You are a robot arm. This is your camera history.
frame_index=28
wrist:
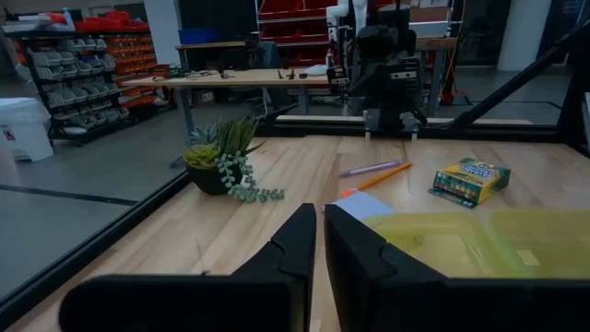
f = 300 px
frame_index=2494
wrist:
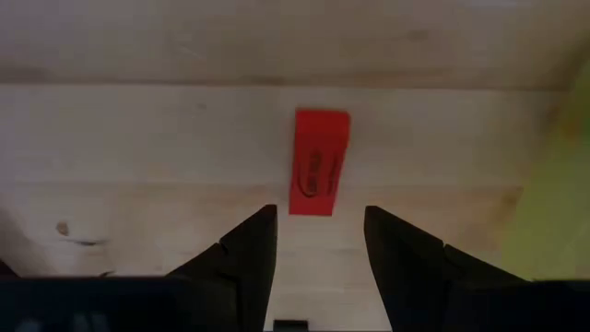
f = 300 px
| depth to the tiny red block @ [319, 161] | 11.9 cm. |
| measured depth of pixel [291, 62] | 9.8 cm. |
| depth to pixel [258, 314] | 7.8 cm. |
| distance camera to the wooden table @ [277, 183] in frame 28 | 53.6 cm. |
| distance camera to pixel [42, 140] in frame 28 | 290.6 cm. |
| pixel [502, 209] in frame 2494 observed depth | 14.0 cm. |
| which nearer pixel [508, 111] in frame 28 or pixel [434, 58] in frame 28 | Pixel [434, 58] in frame 28. |
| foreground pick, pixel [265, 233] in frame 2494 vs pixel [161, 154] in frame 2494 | Pixel [265, 233] in frame 2494. |
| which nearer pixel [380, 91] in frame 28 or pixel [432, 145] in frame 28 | Pixel [380, 91] in frame 28. |
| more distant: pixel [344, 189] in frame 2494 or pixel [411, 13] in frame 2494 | Pixel [344, 189] in frame 2494. |
